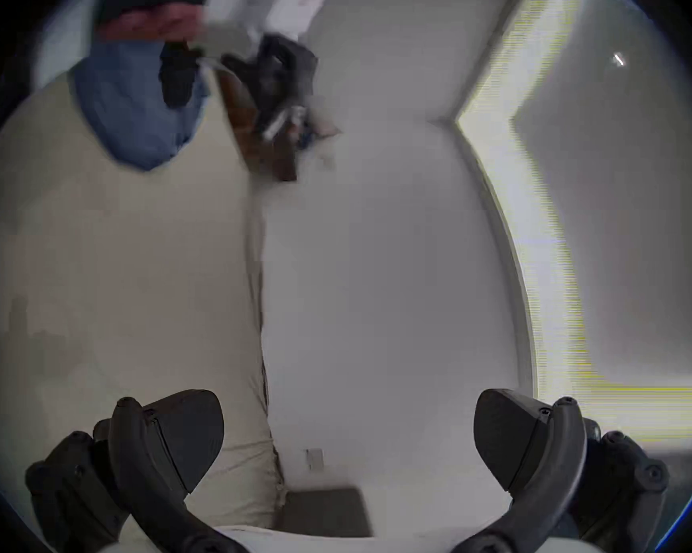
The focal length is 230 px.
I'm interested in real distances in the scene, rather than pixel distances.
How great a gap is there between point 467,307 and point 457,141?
1769 mm

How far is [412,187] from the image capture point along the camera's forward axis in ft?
5.692

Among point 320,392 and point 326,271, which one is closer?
point 320,392

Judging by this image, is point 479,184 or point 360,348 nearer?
point 360,348

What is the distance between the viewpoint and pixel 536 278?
54.57 inches

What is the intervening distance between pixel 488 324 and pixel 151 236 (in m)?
1.907

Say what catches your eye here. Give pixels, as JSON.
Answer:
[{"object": "short-sleeved shirt", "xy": [132, 116]}, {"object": "tan bed sheet", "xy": [111, 269]}]

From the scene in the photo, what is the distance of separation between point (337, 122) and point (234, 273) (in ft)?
5.977

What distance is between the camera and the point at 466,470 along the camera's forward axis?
1.005 m

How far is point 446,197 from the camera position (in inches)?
68.41

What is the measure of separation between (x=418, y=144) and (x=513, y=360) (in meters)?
2.107

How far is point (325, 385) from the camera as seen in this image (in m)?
1.263

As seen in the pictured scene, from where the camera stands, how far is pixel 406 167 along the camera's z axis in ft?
5.898

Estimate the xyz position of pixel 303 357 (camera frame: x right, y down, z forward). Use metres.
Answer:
(-0.262, 0.492, 1.303)

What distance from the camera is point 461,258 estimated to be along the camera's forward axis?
157.8 centimetres

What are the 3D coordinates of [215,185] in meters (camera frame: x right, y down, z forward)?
(-0.523, -0.369, 0.768)

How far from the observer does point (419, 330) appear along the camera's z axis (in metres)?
1.402

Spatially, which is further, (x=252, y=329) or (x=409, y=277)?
(x=409, y=277)
